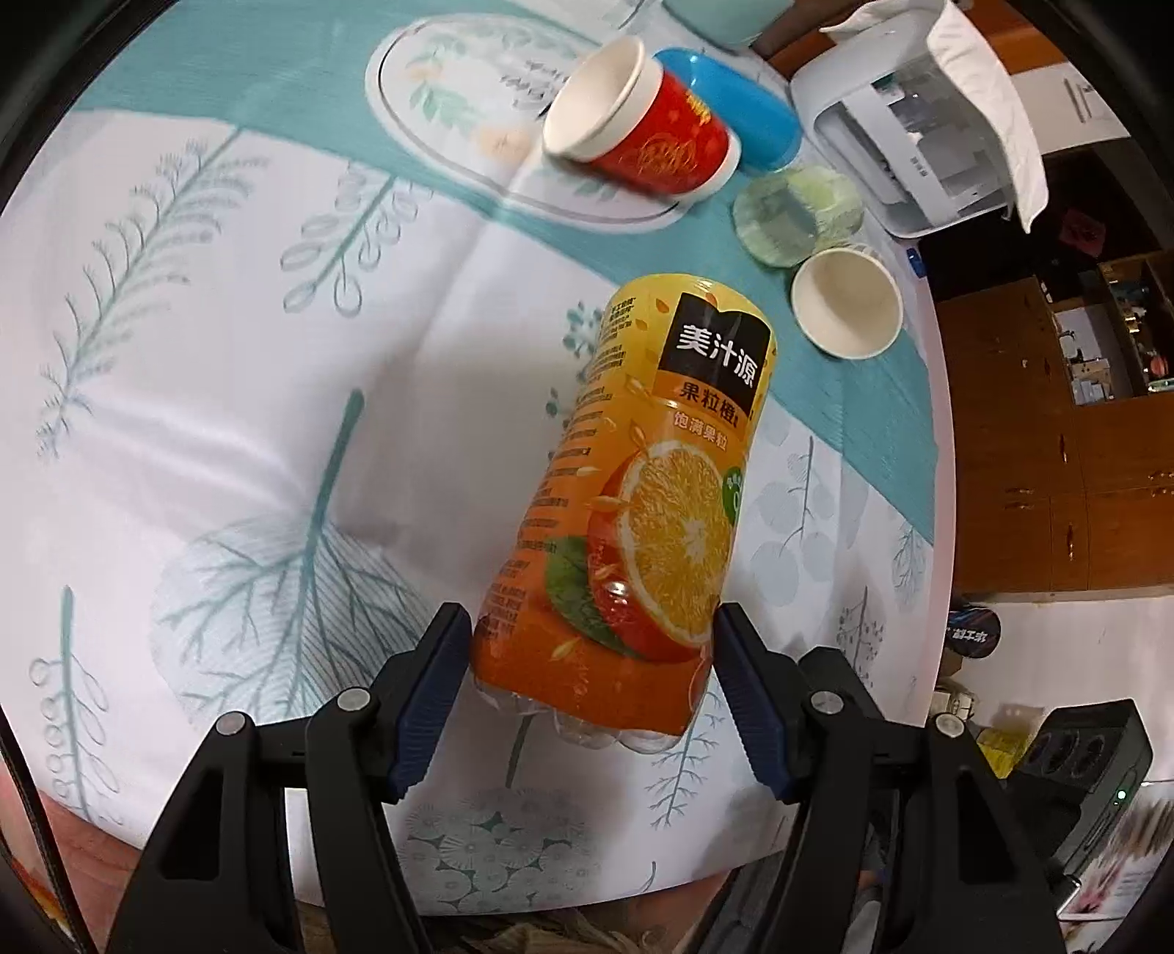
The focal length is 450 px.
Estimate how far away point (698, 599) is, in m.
0.099
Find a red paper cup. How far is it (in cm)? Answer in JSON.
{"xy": [638, 132], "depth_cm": 13.8}
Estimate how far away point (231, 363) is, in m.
0.102
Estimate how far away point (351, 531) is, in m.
0.120
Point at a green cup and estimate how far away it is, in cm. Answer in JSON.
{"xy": [795, 213], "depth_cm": 19.3}
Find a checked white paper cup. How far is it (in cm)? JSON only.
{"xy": [847, 301], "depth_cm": 23.0}
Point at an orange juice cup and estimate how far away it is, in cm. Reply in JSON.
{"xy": [646, 514], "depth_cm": 9.8}
